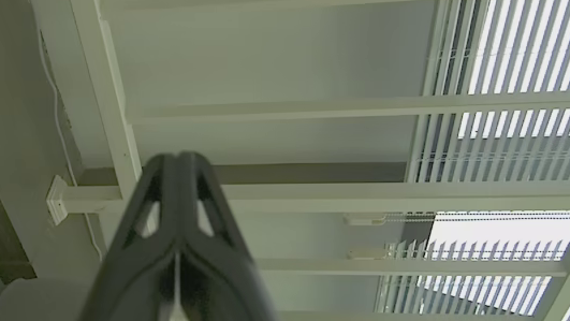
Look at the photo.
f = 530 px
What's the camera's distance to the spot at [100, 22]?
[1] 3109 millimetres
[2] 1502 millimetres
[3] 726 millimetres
3
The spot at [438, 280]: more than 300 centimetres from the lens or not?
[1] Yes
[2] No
2
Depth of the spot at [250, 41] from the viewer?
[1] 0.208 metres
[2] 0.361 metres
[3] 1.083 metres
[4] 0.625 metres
3
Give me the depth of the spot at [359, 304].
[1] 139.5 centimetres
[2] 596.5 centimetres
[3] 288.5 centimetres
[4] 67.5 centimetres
1
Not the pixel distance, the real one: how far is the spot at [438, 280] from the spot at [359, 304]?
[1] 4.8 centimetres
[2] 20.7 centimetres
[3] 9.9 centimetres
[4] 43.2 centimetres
2
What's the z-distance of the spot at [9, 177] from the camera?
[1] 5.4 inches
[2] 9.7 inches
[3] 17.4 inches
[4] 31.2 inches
4
